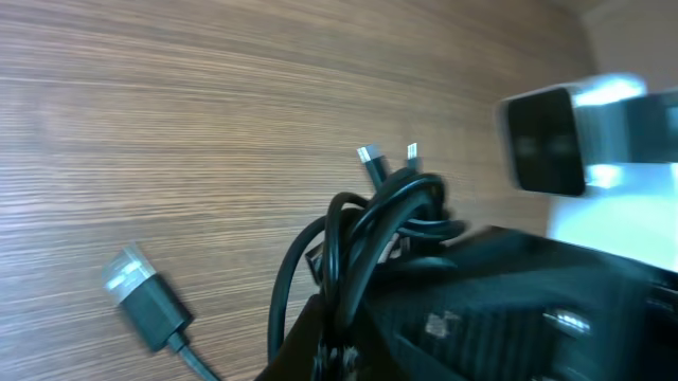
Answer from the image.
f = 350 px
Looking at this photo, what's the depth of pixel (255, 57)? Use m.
About 0.332 m.

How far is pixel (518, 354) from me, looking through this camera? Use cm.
I'd estimate 10.1 cm.

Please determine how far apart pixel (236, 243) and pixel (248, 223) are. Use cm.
I get 1.9 cm.

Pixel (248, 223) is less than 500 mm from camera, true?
Yes.

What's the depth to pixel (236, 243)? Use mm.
Looks like 285 mm.

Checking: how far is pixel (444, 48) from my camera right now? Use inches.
18.8 in from the camera.

